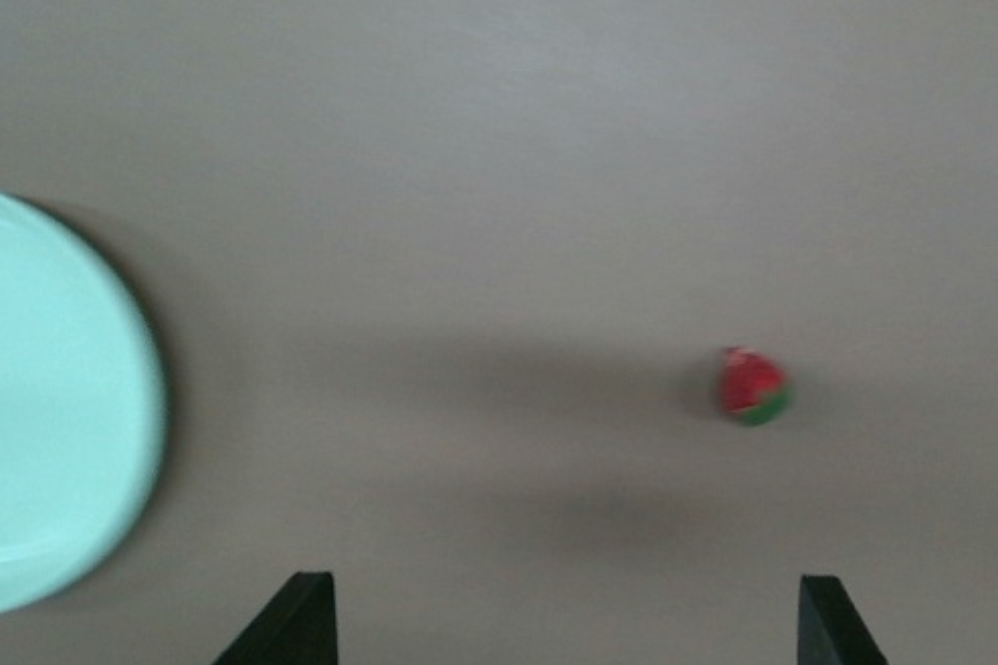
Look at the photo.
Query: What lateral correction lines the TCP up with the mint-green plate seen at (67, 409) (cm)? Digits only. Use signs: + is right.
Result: -24.2
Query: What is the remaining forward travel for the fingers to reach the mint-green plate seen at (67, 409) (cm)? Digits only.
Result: 19.1
